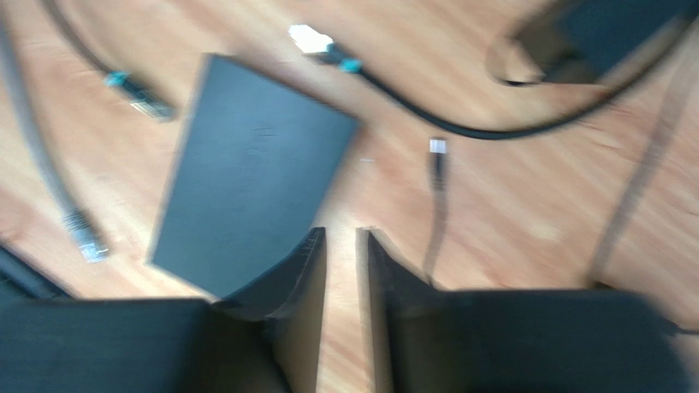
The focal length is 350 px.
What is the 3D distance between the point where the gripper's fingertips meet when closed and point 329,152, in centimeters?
8.1

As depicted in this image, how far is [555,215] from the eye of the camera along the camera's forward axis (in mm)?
227

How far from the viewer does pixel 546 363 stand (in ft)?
0.098

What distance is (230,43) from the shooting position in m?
0.234

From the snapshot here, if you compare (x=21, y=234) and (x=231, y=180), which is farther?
(x=21, y=234)

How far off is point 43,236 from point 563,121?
0.415m

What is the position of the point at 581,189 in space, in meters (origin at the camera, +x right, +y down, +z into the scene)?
(0.149, -0.004, 0.220)

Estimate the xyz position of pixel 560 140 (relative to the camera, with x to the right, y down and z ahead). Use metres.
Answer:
(0.132, -0.034, 0.215)

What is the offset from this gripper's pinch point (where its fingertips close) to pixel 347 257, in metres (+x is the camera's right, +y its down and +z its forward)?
(0.002, 0.029, 0.111)

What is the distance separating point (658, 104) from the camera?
0.659ft

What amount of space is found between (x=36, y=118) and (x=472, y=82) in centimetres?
32.6

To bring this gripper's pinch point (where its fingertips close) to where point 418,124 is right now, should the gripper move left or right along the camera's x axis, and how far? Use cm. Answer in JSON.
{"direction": "right", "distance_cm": 4.8}

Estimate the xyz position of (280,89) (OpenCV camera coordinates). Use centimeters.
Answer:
(-3.9, -6.4, 21.3)

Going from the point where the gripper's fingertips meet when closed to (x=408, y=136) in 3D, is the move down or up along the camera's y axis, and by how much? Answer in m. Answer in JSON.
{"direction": "up", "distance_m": 0.056}

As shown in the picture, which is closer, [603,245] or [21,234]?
[603,245]

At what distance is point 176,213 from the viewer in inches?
9.68

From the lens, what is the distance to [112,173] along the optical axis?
0.906ft

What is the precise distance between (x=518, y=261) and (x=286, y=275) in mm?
199

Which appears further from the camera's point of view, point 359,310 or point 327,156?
point 359,310

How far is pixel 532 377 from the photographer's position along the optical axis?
29 mm

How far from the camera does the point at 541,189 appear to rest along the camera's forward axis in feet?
0.735

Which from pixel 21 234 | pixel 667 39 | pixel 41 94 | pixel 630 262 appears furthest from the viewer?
pixel 21 234

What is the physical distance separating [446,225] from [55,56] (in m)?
0.310

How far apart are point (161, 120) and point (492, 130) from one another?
23.1cm

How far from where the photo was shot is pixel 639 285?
0.751ft

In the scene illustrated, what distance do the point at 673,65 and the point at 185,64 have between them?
298mm

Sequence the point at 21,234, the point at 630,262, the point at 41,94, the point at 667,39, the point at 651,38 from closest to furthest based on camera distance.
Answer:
1. the point at 651,38
2. the point at 667,39
3. the point at 630,262
4. the point at 41,94
5. the point at 21,234
